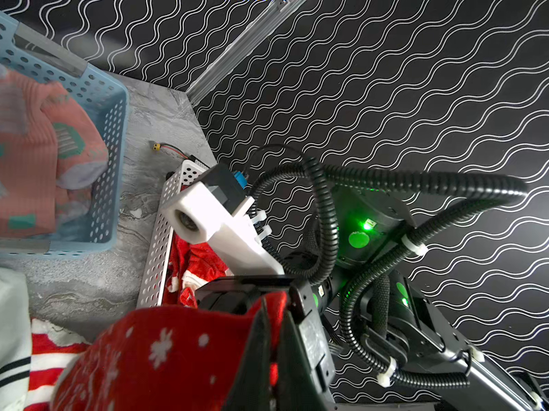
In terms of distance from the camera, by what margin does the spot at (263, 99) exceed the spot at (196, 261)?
around 24 cm
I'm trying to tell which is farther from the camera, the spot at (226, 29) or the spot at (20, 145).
the spot at (226, 29)
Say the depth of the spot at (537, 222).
around 43 cm
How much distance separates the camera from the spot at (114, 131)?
around 39 cm
